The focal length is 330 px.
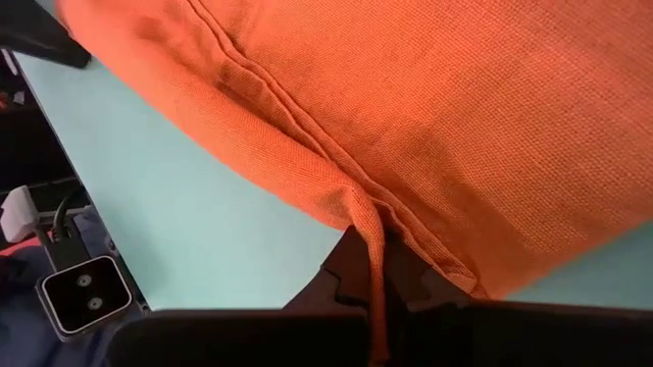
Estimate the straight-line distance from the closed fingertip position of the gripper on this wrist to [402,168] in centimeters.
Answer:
3.0

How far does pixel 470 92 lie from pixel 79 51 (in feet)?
0.770

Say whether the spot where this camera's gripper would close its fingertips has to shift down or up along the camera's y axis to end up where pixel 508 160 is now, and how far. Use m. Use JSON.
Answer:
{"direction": "up", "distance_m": 0.026}

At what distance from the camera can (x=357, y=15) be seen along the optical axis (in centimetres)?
11.8

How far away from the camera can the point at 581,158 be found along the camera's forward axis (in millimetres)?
93

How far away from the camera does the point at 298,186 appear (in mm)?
121

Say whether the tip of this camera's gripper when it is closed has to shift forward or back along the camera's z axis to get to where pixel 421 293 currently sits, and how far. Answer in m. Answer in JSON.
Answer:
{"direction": "back", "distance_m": 0.046}

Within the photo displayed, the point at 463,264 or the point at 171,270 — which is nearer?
the point at 463,264

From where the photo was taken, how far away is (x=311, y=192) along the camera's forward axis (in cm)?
11.9

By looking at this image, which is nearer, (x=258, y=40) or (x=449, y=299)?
(x=449, y=299)

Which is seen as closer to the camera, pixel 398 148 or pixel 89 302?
pixel 398 148

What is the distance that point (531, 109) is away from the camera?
0.097 meters

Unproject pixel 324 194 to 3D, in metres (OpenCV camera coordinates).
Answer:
(-0.001, 0.003, 0.116)

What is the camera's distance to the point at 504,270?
0.111 metres

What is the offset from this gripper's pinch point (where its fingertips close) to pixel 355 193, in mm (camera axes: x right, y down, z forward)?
(-2, -16, 1)

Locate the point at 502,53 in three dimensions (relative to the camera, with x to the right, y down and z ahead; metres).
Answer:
(0.051, -0.039, 0.097)

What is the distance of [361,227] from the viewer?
0.326 ft

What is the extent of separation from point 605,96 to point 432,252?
0.067 meters

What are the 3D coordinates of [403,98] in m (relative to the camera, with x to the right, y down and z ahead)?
(0.026, -0.030, 0.115)

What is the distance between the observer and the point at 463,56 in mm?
103

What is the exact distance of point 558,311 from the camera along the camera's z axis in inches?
1.40

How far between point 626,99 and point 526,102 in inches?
0.89

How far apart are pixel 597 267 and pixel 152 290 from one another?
0.884 feet

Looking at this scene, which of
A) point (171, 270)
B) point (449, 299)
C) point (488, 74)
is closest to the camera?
point (449, 299)

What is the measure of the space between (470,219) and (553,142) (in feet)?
0.110

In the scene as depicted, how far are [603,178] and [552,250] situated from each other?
0.083ft

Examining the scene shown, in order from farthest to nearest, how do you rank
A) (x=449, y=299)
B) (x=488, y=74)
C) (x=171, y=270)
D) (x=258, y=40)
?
(x=171, y=270) > (x=258, y=40) > (x=488, y=74) > (x=449, y=299)
